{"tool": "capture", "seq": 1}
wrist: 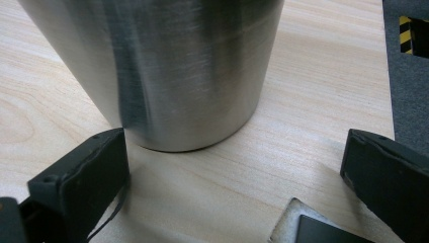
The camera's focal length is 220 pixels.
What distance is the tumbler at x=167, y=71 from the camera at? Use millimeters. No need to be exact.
62
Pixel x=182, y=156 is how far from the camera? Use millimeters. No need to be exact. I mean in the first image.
101
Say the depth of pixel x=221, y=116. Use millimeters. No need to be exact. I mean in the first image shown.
87
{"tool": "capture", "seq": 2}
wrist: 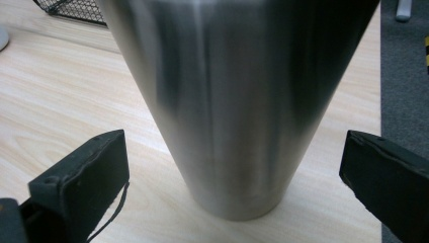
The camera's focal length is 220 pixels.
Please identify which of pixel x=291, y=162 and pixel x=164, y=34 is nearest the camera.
pixel x=164, y=34
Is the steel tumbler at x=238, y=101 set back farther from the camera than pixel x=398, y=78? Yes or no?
No.
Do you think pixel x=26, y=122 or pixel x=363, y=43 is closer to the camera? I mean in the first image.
pixel x=26, y=122
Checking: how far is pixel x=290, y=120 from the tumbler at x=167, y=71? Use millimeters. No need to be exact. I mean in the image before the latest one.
74
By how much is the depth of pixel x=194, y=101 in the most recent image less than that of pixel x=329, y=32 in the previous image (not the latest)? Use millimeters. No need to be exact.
79
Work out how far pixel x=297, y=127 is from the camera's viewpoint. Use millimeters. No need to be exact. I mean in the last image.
88
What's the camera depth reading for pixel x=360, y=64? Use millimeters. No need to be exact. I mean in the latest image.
259
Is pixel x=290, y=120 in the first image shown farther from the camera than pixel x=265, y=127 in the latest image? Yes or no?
Yes.
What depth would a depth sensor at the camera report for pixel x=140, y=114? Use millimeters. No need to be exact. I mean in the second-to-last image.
79
